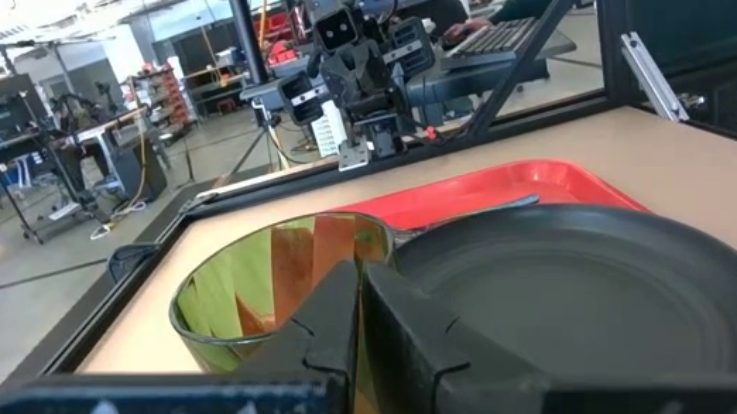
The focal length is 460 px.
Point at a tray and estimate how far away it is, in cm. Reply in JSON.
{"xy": [556, 180], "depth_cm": 56.2}
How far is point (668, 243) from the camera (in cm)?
33.5
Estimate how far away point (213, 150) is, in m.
5.703
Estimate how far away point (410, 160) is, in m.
0.831
